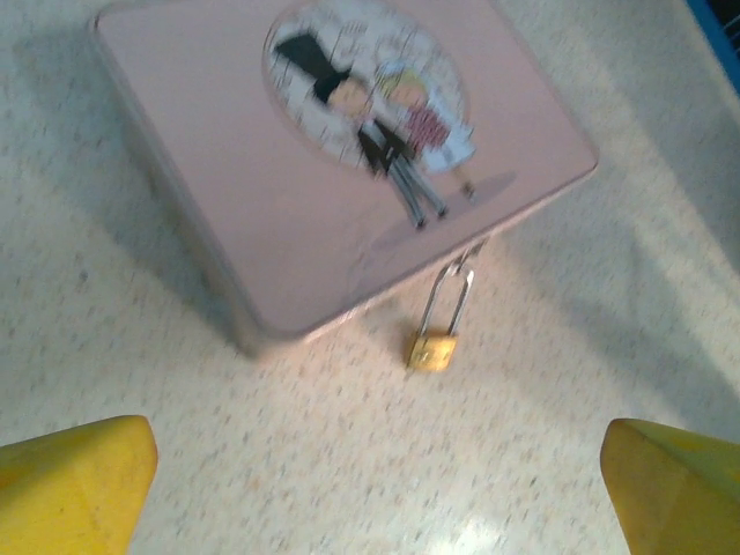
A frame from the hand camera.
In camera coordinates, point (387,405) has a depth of 0.28 m.
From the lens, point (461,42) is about 0.28 m away.
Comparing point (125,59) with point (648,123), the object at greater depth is point (648,123).
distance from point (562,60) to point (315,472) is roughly 0.44 m
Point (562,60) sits 0.45 m from the camera.
